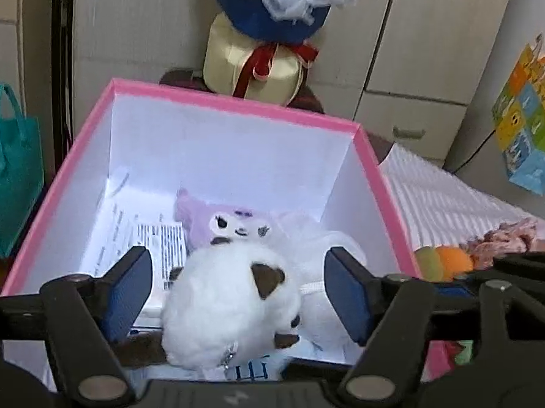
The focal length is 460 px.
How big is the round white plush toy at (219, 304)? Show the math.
True span ≈ 7.8 cm
Endpoints: (162, 318), (298, 287)
Apparent span = sqrt((298 - 162)^2 + (318 - 287)^2) = 139 px
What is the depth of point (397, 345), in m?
0.072
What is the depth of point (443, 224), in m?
0.453
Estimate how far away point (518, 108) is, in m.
0.835
